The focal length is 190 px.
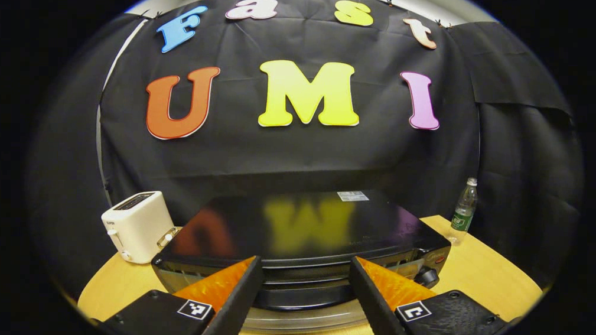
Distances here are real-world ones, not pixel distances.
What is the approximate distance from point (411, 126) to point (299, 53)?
1.686 ft

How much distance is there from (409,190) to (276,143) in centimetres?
53.6

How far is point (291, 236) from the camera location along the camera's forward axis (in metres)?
0.177

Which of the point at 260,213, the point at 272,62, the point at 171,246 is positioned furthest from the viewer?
the point at 272,62

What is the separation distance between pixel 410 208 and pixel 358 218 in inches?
23.51

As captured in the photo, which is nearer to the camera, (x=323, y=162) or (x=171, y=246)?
(x=171, y=246)

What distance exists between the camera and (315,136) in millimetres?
594

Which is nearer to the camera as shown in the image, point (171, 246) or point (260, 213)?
point (171, 246)

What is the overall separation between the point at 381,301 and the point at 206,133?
63.8cm

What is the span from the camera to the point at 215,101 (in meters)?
0.554

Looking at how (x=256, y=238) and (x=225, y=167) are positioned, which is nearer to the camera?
(x=256, y=238)

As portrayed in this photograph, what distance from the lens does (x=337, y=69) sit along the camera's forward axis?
1.902 ft

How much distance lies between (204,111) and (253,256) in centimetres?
57.6

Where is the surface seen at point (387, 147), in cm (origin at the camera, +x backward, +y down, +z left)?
(-61.6, -8.8, -31.4)

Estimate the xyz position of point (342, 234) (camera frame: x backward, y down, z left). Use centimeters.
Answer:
(-17.5, 7.7, -4.4)

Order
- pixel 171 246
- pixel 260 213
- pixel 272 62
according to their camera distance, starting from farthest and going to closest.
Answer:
pixel 272 62 → pixel 260 213 → pixel 171 246

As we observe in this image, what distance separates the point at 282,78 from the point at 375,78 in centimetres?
33.8

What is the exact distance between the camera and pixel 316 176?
0.609 metres

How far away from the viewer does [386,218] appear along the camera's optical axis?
0.671 feet

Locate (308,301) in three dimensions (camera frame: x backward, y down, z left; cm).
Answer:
(-11.6, 12.1, -0.6)

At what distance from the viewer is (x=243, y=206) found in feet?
0.850

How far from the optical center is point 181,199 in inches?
22.78

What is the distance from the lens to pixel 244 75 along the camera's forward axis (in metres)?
0.556
